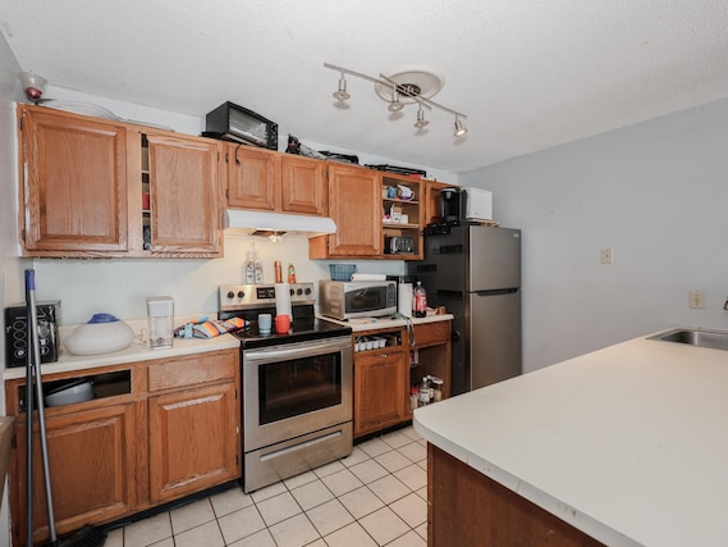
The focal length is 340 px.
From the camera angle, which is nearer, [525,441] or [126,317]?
[525,441]

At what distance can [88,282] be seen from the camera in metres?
1.94

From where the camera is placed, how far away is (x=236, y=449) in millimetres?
1902

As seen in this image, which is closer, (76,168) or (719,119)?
(76,168)

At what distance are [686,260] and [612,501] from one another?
2478 mm

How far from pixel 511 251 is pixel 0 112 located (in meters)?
3.39

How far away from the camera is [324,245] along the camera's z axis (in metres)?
2.58

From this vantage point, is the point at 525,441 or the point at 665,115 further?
the point at 665,115

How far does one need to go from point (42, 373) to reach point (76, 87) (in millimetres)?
1591

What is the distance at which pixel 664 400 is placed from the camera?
1.01 metres

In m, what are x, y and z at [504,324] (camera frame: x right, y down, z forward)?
(1.24, 0.45, 3.06)

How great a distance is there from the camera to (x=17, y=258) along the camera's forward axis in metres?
1.59

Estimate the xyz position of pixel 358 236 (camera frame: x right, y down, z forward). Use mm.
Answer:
(-49, -298, 2701)

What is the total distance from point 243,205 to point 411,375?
6.85 feet

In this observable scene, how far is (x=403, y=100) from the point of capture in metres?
1.98

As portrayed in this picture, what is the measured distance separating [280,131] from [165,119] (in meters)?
0.78

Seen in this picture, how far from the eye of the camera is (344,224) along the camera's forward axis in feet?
8.62

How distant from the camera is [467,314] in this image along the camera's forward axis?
2.79 metres

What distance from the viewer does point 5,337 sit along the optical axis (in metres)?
1.38

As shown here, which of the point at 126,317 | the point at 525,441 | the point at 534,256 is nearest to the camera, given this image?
the point at 525,441

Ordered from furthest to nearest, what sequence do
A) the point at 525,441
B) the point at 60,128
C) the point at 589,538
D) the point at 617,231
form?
the point at 617,231
the point at 60,128
the point at 525,441
the point at 589,538

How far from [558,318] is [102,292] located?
341 cm

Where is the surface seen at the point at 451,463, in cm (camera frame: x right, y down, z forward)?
(21, 46, 84)
